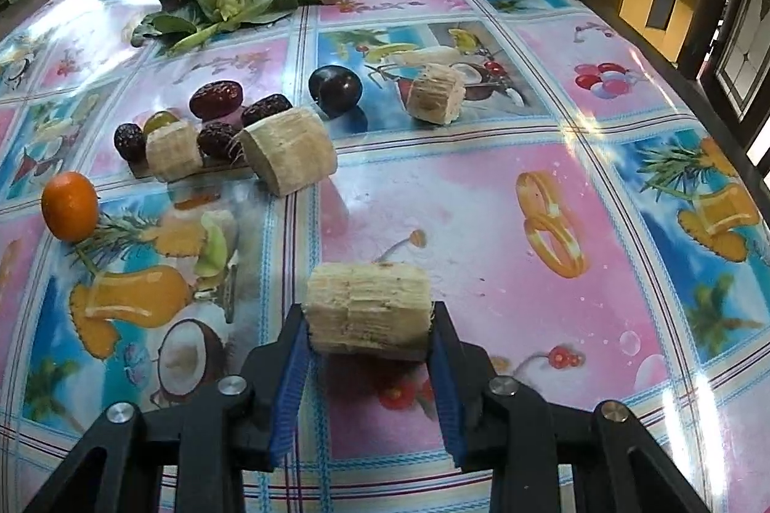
Depth reading at the sugarcane chunk at (367, 311) in mm? Roughly is fine.
100 mm.

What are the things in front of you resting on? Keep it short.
A colourful printed tablecloth

To grasp the sugarcane chunk at (367, 311), what opening width is needed in mm? Roughly is fine.
35 mm.

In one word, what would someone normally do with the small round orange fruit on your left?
Eat

what's the real distance the sugarcane chunk at (367, 311) to the tablecloth at (584, 136)
[mm] Roughly is fine.
145 mm.

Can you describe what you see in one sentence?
My black gripper is holding a pale, fibrous cylindrical chunk, with similar chunks, an orange fruit, some dark fruits and green leaves lying beyond it.

